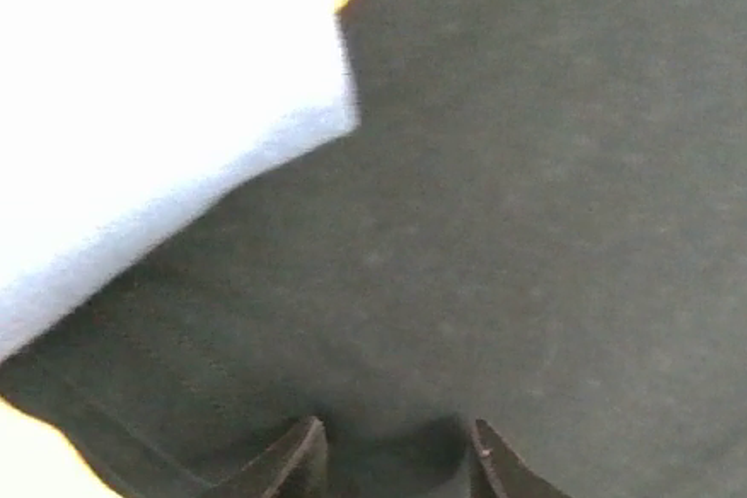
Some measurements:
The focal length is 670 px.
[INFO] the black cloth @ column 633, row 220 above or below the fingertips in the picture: Above.
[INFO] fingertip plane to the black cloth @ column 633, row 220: 33 millimetres.
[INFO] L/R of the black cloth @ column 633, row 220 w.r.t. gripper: Right.
